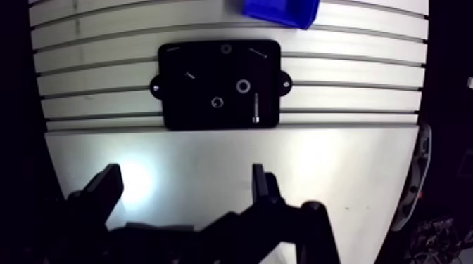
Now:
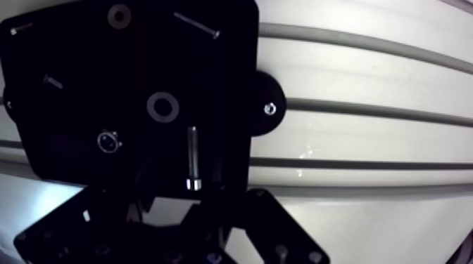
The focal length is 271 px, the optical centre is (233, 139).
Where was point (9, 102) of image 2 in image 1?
[156, 87]
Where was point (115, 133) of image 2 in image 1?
[221, 98]
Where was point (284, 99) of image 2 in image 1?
[291, 81]
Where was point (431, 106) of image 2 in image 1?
[358, 79]
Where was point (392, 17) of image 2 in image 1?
[331, 44]
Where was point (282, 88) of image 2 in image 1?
[290, 76]
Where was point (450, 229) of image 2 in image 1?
[395, 152]
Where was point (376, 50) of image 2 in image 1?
[326, 58]
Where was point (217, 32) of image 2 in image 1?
[266, 56]
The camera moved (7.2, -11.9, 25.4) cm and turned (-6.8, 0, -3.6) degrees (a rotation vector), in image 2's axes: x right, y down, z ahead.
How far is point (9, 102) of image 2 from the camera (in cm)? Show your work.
Same point in image 1: (156, 87)
Lens distortion: too large to triangulate
Estimated depth ≈ 17.7 cm
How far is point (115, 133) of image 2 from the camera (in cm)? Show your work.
Same point in image 1: (221, 98)
Lens distortion: too large to triangulate
Estimated depth ≈ 18.7 cm
